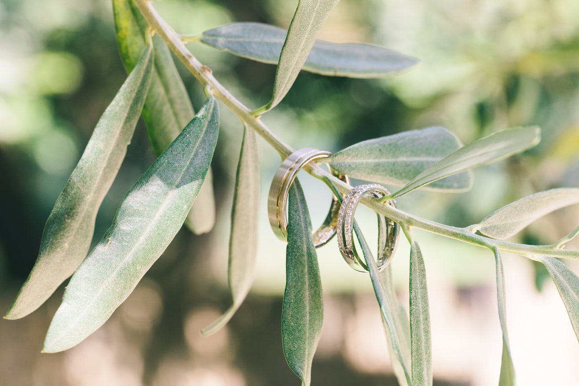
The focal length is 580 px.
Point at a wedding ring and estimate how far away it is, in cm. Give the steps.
Location: (283, 191)
Edges: (293, 152), (314, 245)
Apparent size = sqrt((314 - 293)**2 + (245 - 152)**2) = 95 px
True size ~ 2.3 cm
Depth = focal length * true size / apparent size = 580 * 2.3 / 95 = 14.0 cm
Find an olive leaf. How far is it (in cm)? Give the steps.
Location: (137, 233)
Edges: (54, 352), (217, 105)
Apparent size = sqrt((217 - 54)**2 + (352 - 105)**2) = 296 px
True size ~ 6.0 cm
Depth = focal length * true size / apparent size = 580 * 6.0 / 296 = 11.8 cm
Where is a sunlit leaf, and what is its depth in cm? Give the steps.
Location: (86, 193)
Edges: (21, 316), (150, 47)
Apparent size = sqrt((150 - 21)**2 + (316 - 47)**2) = 298 px
True size ~ 7.2 cm
Depth = focal length * true size / apparent size = 580 * 7.2 / 298 = 14.0 cm
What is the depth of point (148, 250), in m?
0.118
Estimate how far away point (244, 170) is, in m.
0.162
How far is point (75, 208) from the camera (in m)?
0.138
